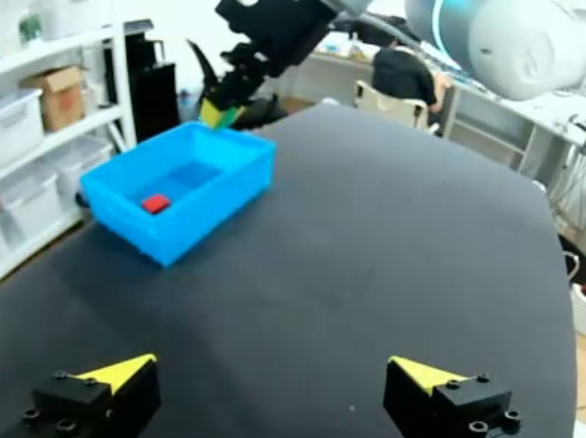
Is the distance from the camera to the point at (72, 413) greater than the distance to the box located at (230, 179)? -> no
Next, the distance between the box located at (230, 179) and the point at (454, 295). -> approximately 31.0 cm
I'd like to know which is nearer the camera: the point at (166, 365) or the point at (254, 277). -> the point at (166, 365)
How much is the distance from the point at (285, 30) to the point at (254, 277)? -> approximately 25.7 cm
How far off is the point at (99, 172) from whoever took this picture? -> approximately 36.1 cm
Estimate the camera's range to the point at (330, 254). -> approximately 37.7 cm
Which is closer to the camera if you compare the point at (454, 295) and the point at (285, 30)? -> the point at (285, 30)
